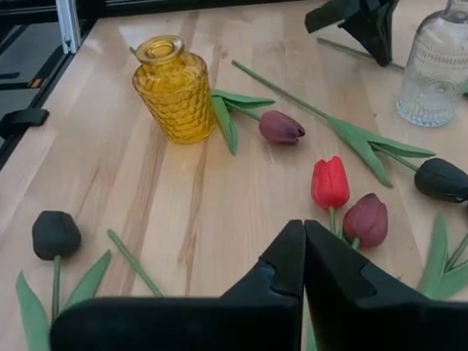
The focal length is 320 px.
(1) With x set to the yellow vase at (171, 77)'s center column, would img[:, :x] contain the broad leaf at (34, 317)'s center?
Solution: yes
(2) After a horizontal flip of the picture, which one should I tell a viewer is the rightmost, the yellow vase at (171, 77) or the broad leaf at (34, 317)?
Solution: the broad leaf
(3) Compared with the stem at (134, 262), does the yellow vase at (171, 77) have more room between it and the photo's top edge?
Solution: no
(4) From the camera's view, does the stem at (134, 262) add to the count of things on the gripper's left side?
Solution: yes
